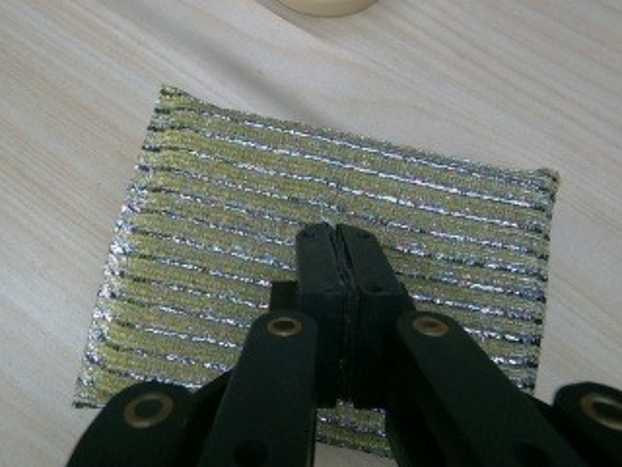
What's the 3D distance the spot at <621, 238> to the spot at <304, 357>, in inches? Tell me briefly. Measured in 3D, the distance from the spot at <621, 238> to the spot at <304, 357> is 6.5 inches.
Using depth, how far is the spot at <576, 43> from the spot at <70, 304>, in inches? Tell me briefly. Going straight from the spot at <576, 43> to the spot at <70, 304> covers 9.4 inches.
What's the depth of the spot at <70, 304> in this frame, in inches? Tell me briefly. In camera coordinates, the spot at <70, 304> has a depth of 6.2 inches.
